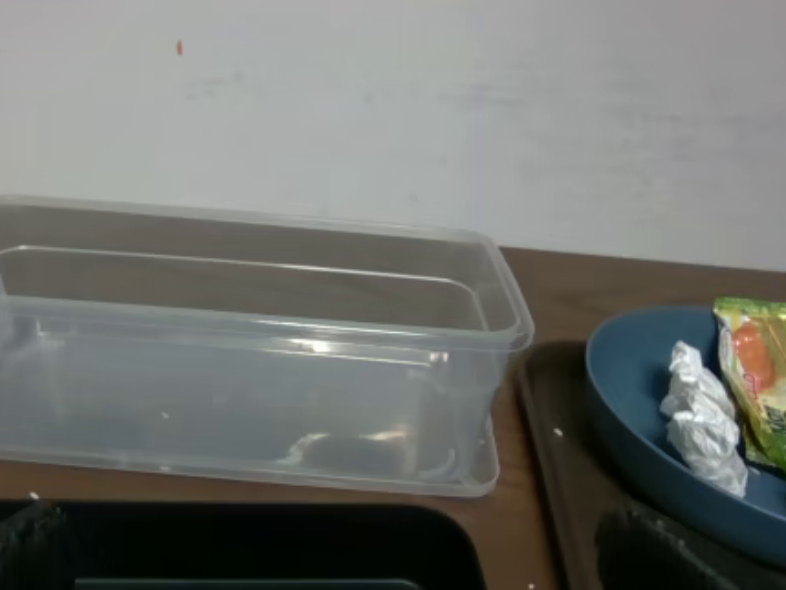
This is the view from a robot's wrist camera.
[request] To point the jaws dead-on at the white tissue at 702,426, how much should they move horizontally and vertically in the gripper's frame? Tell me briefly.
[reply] Move 196 mm to the right and 114 mm down.
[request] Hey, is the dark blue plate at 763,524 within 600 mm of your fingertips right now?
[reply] yes
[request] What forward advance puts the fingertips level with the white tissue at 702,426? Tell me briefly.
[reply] The white tissue at 702,426 is 188 mm ahead.
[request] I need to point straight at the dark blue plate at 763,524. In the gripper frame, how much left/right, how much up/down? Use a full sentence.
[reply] Move the gripper 192 mm to the right and 125 mm down.
